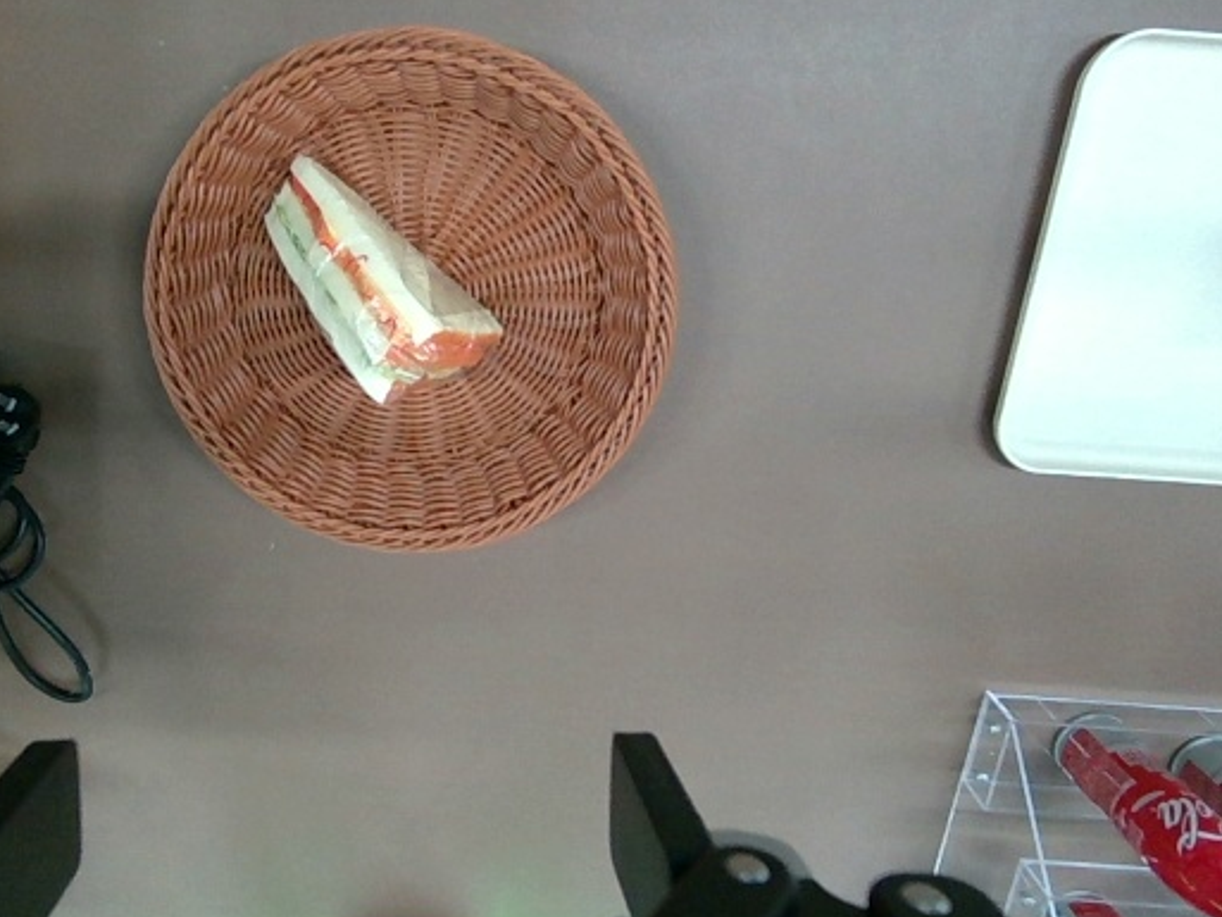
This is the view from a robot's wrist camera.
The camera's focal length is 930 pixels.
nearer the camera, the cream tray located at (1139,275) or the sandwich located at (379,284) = sandwich
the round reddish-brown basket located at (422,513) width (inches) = 11.5
